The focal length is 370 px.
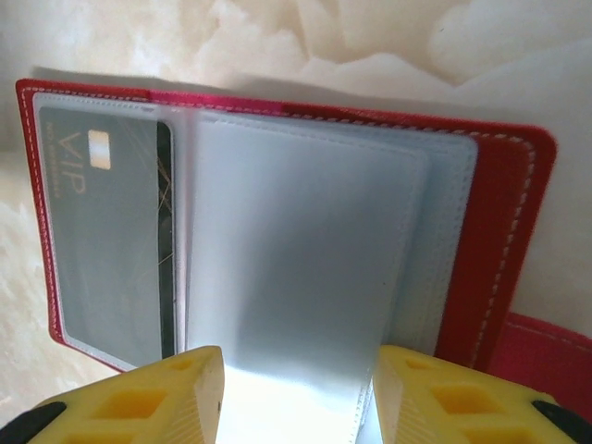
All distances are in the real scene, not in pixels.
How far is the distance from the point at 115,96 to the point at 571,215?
0.122 metres

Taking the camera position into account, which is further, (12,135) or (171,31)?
(12,135)

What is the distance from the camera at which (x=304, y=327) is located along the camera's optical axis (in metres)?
0.099

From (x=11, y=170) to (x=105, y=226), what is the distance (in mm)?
65

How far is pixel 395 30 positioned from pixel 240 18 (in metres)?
0.039

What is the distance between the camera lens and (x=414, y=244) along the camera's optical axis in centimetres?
8.2

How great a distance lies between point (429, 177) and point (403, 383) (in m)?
0.042

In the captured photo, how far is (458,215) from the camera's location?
0.254 ft

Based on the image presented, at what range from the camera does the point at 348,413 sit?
10.3 cm

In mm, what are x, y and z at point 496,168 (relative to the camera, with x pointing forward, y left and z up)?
(73, -41, 12)

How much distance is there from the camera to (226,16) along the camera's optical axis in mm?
92

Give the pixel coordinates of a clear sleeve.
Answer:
(296, 258)

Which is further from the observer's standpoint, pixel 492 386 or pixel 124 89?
pixel 124 89

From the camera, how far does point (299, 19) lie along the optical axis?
0.085 m

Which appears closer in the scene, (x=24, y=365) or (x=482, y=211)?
(x=482, y=211)

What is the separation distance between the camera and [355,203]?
0.084 meters

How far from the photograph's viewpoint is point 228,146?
0.307 feet

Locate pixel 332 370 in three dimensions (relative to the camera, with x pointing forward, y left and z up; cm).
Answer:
(10.0, -1.0, -4.0)
